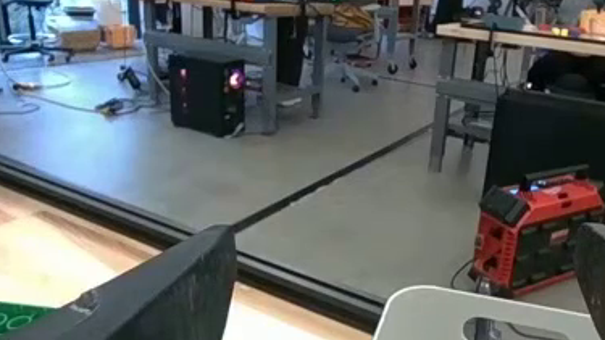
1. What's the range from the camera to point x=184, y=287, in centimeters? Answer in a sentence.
Point x=184, y=287 is at a depth of 8.4 centimeters.
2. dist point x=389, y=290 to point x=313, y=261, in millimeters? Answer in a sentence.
Taking depth into account, point x=389, y=290 and point x=313, y=261 are 341 millimeters apart.
